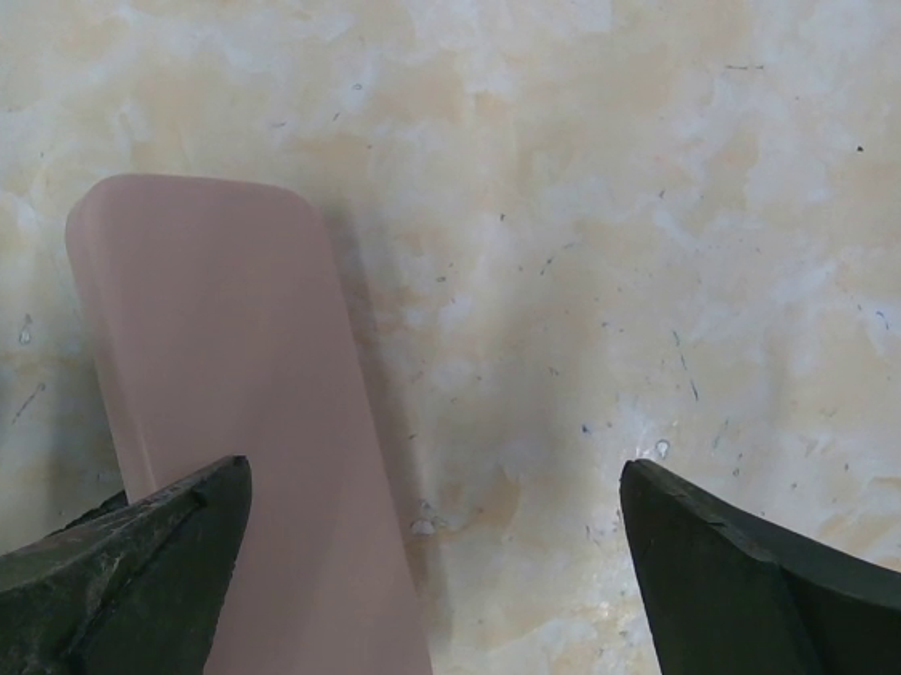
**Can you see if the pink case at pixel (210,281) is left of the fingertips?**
Yes

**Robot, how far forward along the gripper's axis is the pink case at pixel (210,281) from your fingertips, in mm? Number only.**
43

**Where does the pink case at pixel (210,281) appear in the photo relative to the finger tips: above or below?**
Above

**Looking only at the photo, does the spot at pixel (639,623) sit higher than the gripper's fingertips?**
No

